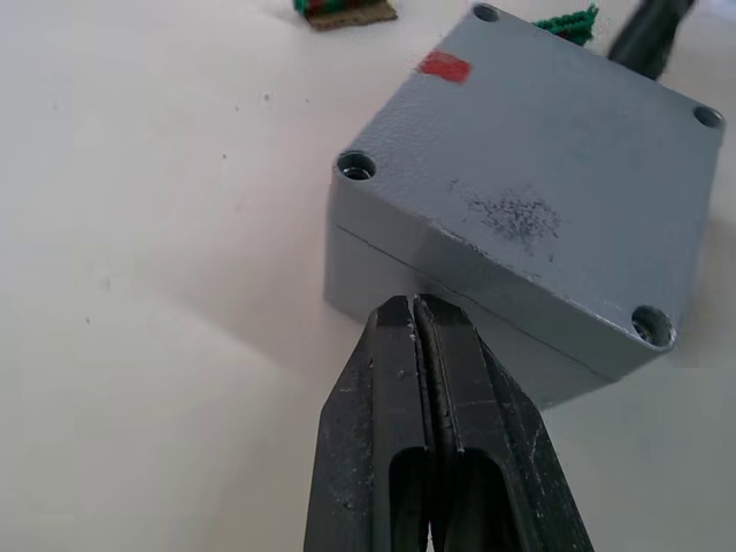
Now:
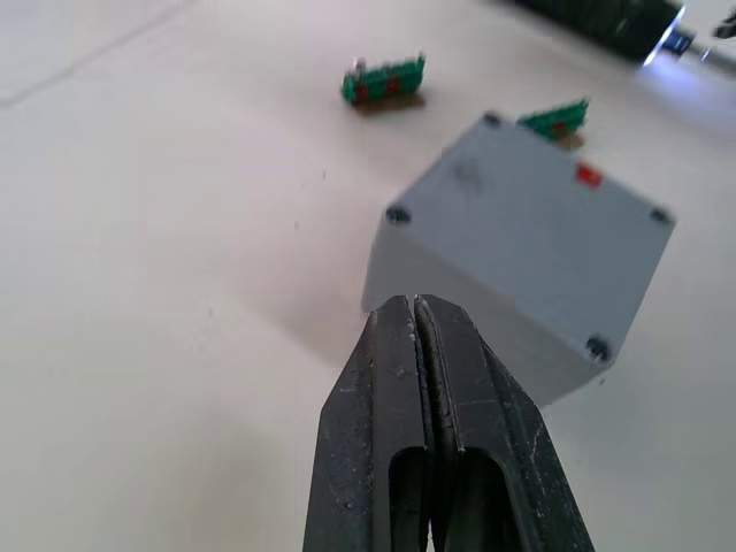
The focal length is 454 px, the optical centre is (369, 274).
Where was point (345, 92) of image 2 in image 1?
[296, 2]
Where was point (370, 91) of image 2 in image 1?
[328, 2]
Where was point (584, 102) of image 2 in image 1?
[594, 8]
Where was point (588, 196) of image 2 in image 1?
[607, 93]
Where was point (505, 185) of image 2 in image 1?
[487, 78]
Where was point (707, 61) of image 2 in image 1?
out of view
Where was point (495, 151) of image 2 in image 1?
[474, 35]
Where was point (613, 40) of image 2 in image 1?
out of view
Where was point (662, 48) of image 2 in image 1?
out of view
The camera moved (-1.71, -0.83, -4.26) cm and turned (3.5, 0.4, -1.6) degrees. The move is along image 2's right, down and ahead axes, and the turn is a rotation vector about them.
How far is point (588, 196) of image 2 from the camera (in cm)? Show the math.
Same point in image 1: (607, 93)
Lens distortion: small
Without the rotation = (607, 93) rotated by (-3.5, -0.4, 1.6) degrees = (602, 131)
Disparity in y = 131 - 196 = -65 px
Pixels from centre = 131 - 274 = -143 px
Depth = (focal length * move down - pixels from centre * move ahead) / disparity = (454 * (-0.83) - (-143) * (-4.26)) / (-65) = (-376.82 - 609.18) / (-65) = -986 / (-65) = 15.2 cm
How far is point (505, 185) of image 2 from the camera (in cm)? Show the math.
Same point in image 1: (487, 78)
Lens distortion: small
Without the rotation = (487, 78) rotated by (-3.5, -0.4, 1.6) degrees = (486, 114)
Disparity in y = 114 - 185 = -71 px
Pixels from centre = 114 - 274 = -160 px
Depth = (focal length * move down - pixels from centre * move ahead) / disparity = (454 * (-0.83) - (-160) * (-4.26)) / (-71) = (-376.82 - 681.6) / (-71) = -1058.42 / (-71) = 14.9 cm
